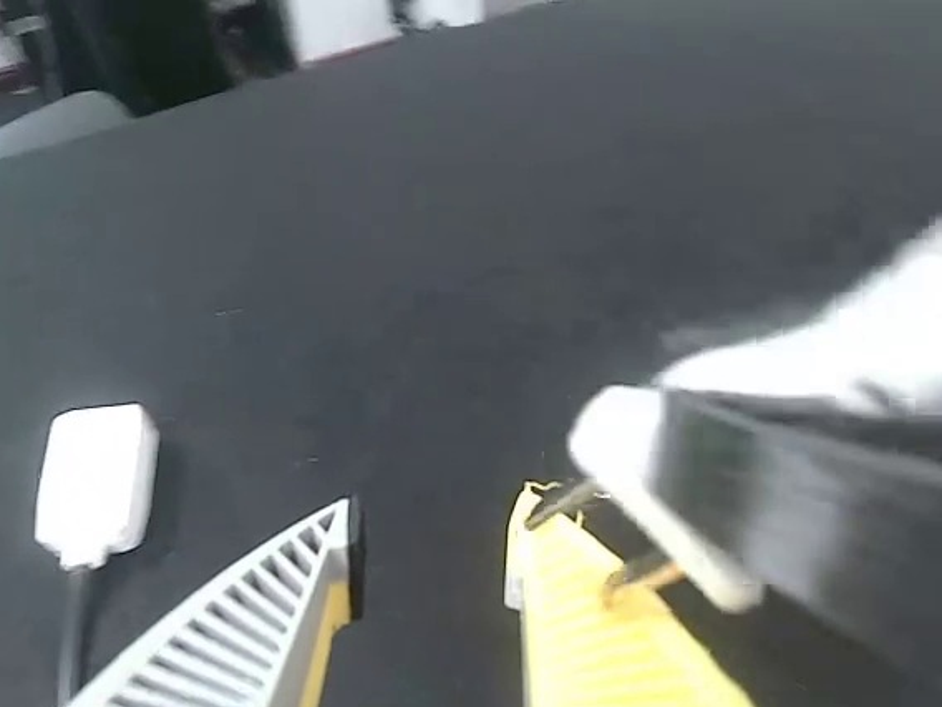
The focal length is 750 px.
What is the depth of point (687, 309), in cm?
32.3
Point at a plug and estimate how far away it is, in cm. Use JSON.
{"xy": [637, 480], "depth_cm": 9.1}
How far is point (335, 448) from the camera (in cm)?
28.6
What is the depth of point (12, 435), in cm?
30.1
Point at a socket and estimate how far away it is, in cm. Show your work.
Pixel: (97, 480)
Edges: (86, 567), (104, 405)
Apparent size = √((104 - 86)² + (567 - 405)²) = 163 px
True size ≈ 5.9 cm
Distance from the camera = focal length · true size / apparent size = 750 · 5.9 / 163 = 27.1 cm
